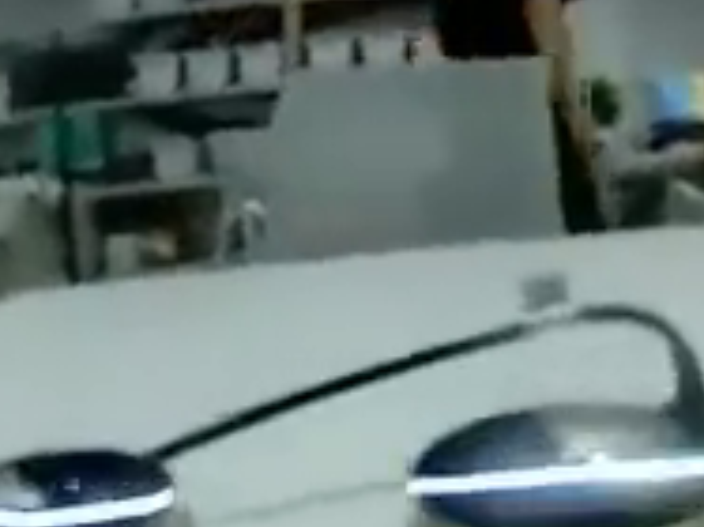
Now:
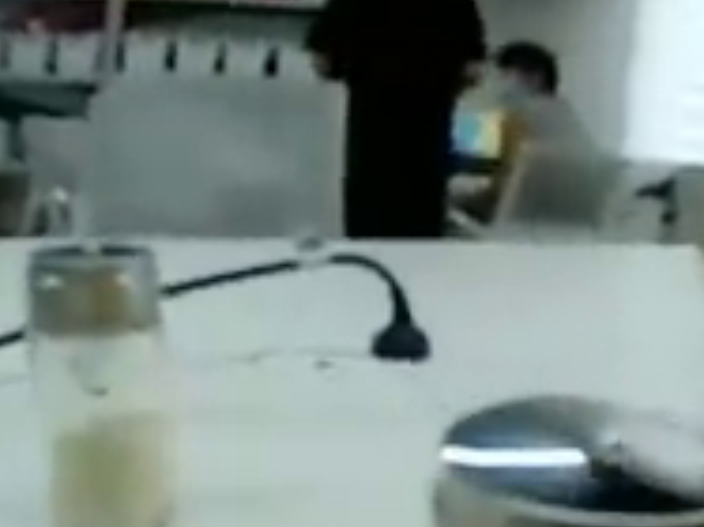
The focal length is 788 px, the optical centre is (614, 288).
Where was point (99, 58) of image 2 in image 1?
[283, 63]
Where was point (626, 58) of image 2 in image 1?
out of view
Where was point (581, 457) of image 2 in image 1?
moved
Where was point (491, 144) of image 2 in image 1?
out of view
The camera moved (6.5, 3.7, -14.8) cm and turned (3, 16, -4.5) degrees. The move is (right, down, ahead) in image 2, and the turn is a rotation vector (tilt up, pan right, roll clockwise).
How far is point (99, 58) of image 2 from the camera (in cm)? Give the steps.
In image 1: (283, 63)
Lens distortion: too large to triangulate
Depth by eye ~ 389.1 cm
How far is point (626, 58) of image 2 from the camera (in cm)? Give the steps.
In image 1: out of view, so can't triangulate
Depth by eye ~ 442.6 cm
